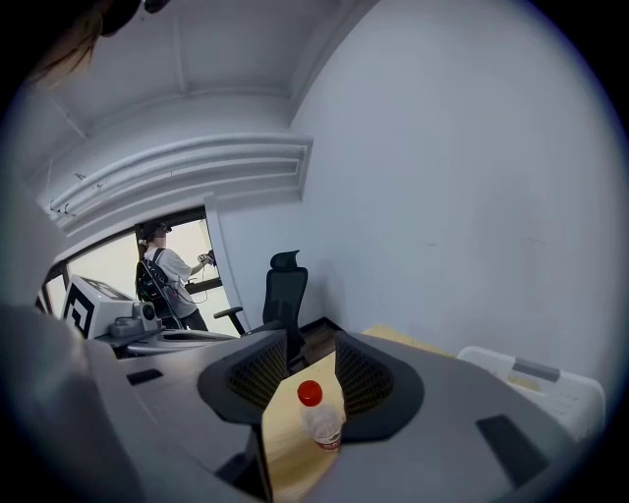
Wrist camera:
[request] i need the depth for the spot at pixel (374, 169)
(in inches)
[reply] I'd estimate 28.5 in.
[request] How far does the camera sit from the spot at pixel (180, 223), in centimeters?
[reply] The spot at pixel (180, 223) sits about 129.8 cm away.
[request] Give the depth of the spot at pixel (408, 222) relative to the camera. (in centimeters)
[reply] Looks like 65.1 cm.
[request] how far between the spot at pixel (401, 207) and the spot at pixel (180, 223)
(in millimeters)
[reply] Straight line: 2007 mm.
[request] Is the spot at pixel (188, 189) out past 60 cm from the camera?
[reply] Yes.
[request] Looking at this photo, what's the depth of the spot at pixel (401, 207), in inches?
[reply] Somewhere near 26.0 in.
